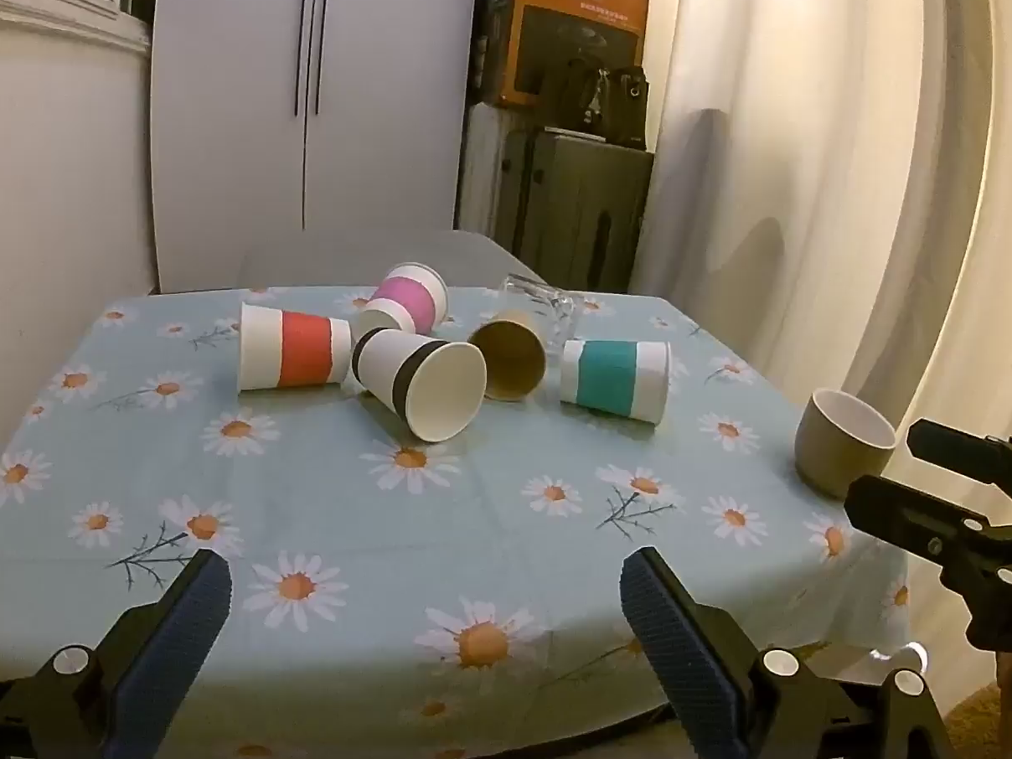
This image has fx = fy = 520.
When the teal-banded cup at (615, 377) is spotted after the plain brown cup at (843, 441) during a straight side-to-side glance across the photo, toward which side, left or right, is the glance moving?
left
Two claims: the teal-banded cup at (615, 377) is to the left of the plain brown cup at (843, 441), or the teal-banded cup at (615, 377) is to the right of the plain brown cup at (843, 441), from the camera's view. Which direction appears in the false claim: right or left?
right
